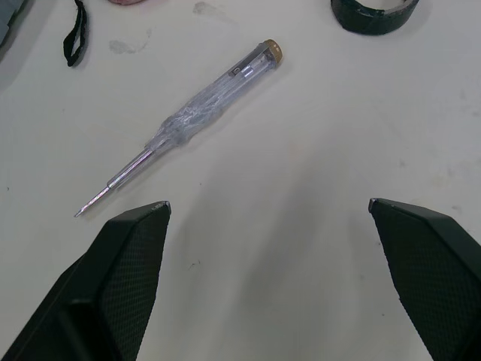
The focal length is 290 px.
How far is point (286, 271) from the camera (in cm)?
13.1
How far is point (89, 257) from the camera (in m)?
0.062
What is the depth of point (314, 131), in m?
0.151
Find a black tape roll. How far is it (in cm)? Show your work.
Pixel: (359, 19)
Edges: (336, 17), (409, 17)
Size in pixels = 409 − 336 = 73 px
Physical size ≈ 3.7 cm
Distance from the camera = focal length × physical size / size in pixels = 290 × 3.7 / 73 = 14.7 cm
